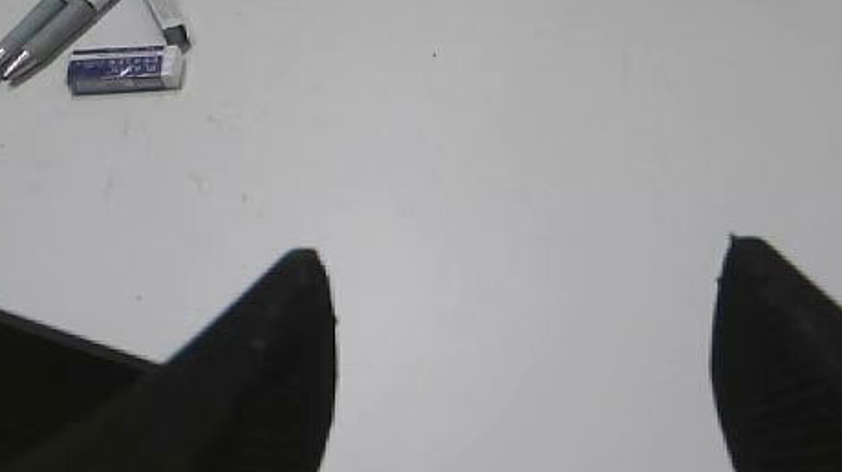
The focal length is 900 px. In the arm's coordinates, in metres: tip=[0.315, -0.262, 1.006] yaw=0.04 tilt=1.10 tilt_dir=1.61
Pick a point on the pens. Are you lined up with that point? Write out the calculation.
Pens: at (81, 2)
Spot straight below the gripper: below the image
Gap right in the image ≈ -0.214 m
Gap up in the image ≈ 0.276 m
Image right, in the arm's axes = (cos(yaw), sin(yaw)) = (cos(0.04), sin(0.04)) = (0.999, 0.040)
Image up, in the arm's axes = (-sin(yaw), cos(yaw)) = (-0.040, 0.999)
Move = gap right * image right + gap up * image up = -0.214 * (0.999, 0.040) + 0.276 * (-0.040, 0.999) = (-0.225, 0.267) m
Target = tip + move = (0.315, -0.262) + (-0.225, 0.267) = (0.090, 0.005) m
Distance to move = sqrt((-0.225)^2 + 0.267^2) = 0.349 m
Lined up (within 0.02 m)? 0.349 >= 0.02, so no
